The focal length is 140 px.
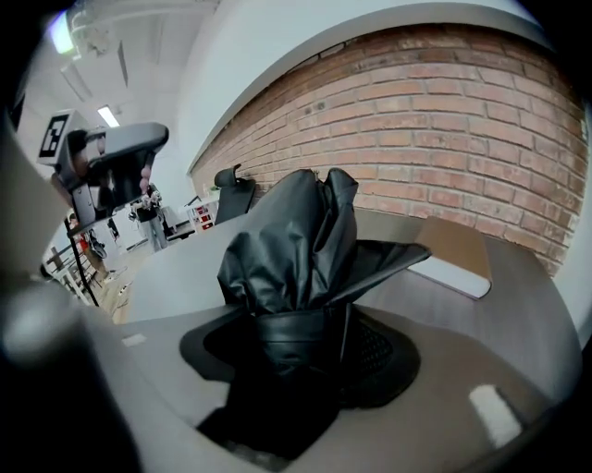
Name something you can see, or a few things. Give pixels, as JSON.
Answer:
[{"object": "umbrella", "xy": [296, 249]}]

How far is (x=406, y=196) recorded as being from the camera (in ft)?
1.30

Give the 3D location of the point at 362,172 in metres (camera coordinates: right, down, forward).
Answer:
(0.240, -0.234, 0.475)

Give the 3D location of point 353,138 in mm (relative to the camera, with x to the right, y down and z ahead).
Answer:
(204, -356, 435)

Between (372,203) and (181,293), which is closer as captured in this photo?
(181,293)

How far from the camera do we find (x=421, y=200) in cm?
36.5

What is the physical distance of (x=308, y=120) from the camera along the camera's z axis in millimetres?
519

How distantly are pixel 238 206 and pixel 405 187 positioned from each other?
993mm

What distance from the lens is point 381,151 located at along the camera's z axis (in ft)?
1.29

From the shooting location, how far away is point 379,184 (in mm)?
447

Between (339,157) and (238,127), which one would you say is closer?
(339,157)

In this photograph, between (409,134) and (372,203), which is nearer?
(409,134)

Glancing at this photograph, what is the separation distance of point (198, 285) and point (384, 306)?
13.65 inches

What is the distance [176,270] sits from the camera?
302 millimetres

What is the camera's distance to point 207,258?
1.123 feet

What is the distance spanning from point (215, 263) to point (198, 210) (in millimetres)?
1762

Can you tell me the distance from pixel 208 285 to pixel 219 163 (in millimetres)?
1647

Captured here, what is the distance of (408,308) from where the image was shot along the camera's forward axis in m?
0.16
